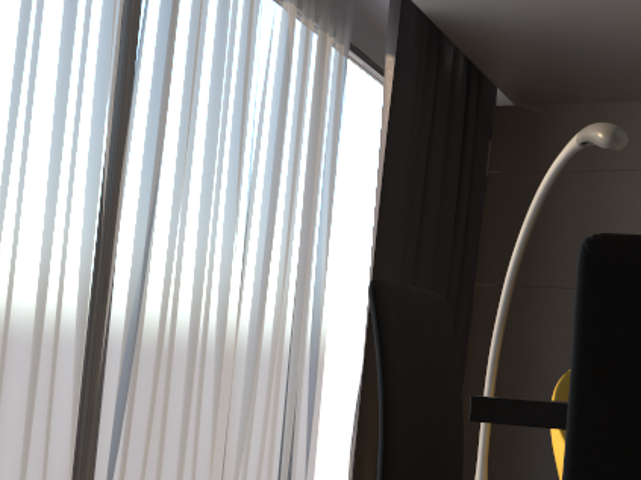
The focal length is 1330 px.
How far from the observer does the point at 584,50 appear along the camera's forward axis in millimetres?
6638

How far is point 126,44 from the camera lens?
4.74m

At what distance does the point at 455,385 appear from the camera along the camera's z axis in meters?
2.72

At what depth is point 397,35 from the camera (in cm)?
653

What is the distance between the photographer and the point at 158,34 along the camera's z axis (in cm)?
494

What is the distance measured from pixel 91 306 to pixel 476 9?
2.49m

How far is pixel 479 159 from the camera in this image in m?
7.77

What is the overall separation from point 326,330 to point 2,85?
296 centimetres

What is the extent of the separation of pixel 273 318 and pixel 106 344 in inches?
54.5

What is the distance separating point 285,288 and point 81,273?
1814 mm

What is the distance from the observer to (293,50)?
6027 millimetres

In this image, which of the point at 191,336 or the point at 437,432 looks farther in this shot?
the point at 191,336

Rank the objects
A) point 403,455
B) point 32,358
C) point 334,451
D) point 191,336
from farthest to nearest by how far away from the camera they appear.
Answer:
point 334,451 > point 191,336 > point 32,358 > point 403,455

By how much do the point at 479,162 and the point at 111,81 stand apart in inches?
139

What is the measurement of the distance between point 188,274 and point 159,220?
1.03 ft

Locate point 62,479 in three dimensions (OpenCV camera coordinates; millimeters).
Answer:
(-829, 781, 4459)

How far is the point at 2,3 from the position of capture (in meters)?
4.11

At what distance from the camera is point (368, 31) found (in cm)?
723

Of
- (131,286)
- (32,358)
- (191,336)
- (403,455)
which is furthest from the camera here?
(191,336)

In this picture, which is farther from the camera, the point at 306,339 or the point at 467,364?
the point at 467,364

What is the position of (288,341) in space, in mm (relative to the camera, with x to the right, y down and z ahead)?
(-144, 475, 6289)

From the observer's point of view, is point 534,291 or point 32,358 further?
point 534,291

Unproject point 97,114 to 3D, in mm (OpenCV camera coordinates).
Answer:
(-719, -410, 4534)
